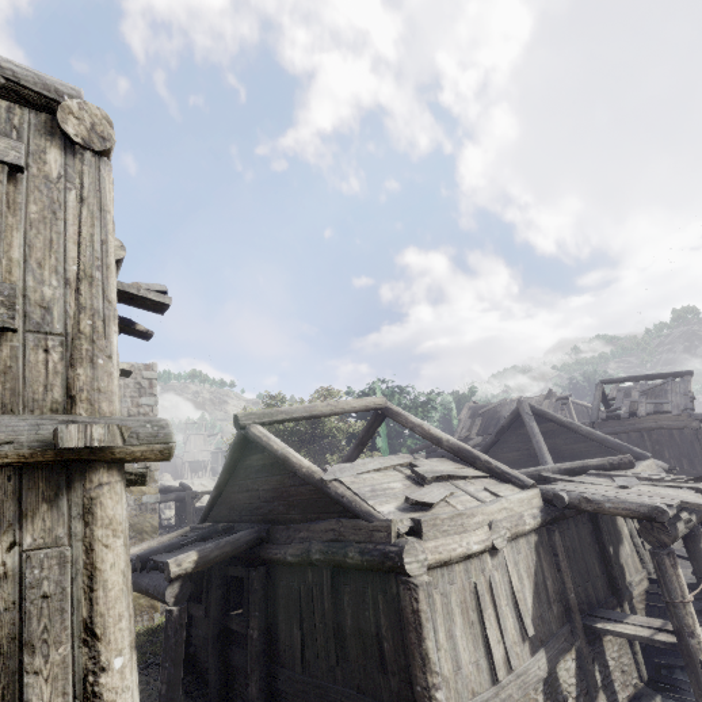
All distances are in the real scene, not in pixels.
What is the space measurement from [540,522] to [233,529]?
7377 millimetres

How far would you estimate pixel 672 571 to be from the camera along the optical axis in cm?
840

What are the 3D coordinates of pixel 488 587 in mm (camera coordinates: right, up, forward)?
(2605, -4523, 8065)

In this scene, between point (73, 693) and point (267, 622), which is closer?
point (73, 693)

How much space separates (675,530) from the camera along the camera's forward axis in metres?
8.86

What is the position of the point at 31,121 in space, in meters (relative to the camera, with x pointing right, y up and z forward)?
(-2.45, 1.74, 3.36)

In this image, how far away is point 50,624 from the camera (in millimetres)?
2296

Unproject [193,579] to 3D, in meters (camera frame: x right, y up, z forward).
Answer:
(-4.81, -6.99, 12.66)

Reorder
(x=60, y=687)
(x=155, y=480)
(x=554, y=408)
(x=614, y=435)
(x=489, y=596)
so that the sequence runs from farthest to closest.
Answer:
(x=554, y=408)
(x=614, y=435)
(x=155, y=480)
(x=489, y=596)
(x=60, y=687)

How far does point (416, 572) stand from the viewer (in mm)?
6944

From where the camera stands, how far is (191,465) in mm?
69606

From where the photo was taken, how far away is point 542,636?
8.62m

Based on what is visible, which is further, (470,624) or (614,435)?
(614,435)

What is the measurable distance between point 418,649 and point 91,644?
5.51 metres

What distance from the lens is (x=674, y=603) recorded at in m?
8.24

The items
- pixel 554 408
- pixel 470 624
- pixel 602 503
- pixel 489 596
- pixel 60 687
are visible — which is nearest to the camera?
pixel 60 687

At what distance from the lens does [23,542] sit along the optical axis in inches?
93.9

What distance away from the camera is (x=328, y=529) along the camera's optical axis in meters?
8.48

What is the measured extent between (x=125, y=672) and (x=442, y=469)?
27.6 feet

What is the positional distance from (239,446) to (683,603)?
9979 millimetres

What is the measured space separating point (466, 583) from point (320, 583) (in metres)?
2.83

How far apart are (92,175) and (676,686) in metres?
15.0

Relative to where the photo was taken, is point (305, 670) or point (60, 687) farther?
point (305, 670)
